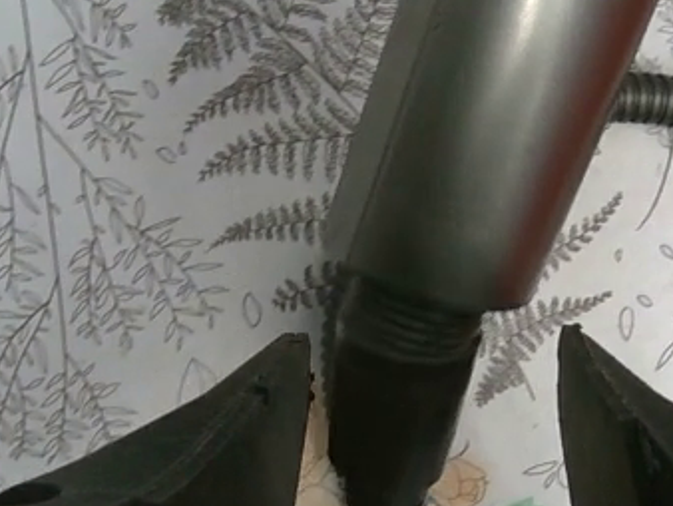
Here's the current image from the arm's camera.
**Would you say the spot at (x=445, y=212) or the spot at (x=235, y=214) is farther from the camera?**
The spot at (x=235, y=214), by depth.

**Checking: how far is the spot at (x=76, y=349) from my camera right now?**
About 21.7 centimetres from the camera.

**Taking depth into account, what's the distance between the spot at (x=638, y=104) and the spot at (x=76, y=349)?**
It's about 16.2 centimetres.

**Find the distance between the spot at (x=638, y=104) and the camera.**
Roughly 19.7 centimetres.

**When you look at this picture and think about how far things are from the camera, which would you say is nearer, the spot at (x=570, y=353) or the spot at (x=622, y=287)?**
The spot at (x=570, y=353) is closer.

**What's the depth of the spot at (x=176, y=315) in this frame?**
The depth is 21.6 centimetres.

